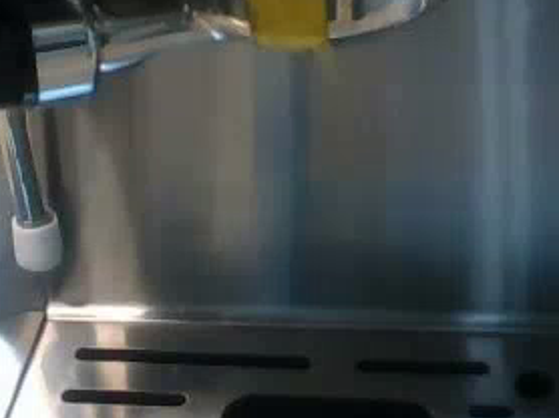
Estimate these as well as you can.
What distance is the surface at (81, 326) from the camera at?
Approximately 36.2 centimetres.
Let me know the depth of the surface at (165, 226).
Estimated at 34.9 centimetres.
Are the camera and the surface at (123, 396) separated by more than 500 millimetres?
No
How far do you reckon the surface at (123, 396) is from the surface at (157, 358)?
Close to 1.5 centimetres.
